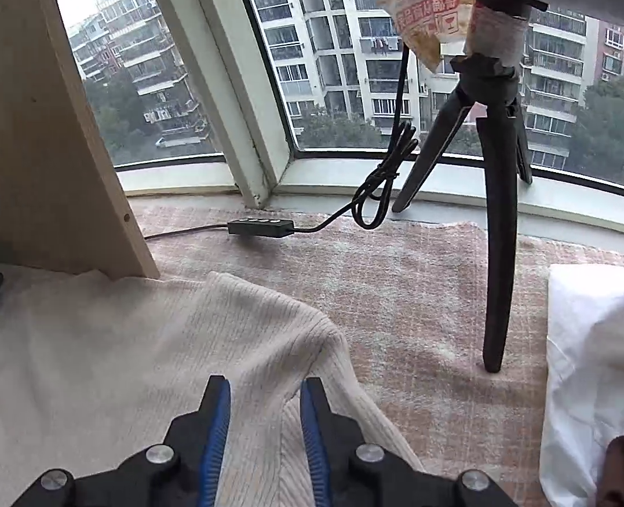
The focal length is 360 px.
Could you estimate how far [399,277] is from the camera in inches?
10.83

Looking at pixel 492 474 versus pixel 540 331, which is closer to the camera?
pixel 492 474

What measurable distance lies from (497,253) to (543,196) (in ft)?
0.536

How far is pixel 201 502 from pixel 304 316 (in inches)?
7.79

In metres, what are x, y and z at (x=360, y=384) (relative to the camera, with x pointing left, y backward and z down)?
(-0.033, -0.222, 0.084)

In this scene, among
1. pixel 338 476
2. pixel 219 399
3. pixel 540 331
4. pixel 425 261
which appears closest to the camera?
pixel 338 476

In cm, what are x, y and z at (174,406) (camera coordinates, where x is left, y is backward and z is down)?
(9.9, -22.9, 11.0)

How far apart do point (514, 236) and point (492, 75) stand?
0.089 meters

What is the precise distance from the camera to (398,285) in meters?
0.271

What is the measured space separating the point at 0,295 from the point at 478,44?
1.957 ft

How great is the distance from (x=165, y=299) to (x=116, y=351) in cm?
6.6

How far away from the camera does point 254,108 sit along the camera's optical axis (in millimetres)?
311

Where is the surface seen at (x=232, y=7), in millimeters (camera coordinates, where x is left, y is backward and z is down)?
(60, -255, -218)

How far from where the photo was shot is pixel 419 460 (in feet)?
0.589

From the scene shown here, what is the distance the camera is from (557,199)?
11.24 inches

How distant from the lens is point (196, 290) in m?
0.300

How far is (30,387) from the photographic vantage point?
256 millimetres

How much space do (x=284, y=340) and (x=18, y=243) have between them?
38.1 cm

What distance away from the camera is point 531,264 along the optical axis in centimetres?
25.9

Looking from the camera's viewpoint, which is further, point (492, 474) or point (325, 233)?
point (325, 233)

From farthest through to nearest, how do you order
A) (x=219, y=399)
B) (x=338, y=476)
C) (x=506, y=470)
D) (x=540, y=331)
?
(x=540, y=331), (x=506, y=470), (x=219, y=399), (x=338, y=476)

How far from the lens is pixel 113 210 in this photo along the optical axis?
26.6 cm
